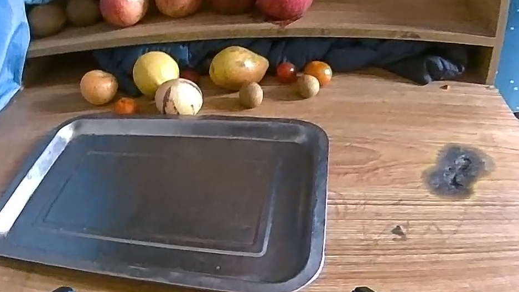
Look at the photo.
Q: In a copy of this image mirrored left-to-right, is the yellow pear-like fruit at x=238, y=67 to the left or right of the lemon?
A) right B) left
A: B
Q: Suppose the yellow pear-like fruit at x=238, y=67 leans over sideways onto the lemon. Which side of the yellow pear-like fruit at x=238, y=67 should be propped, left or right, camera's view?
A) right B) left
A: B
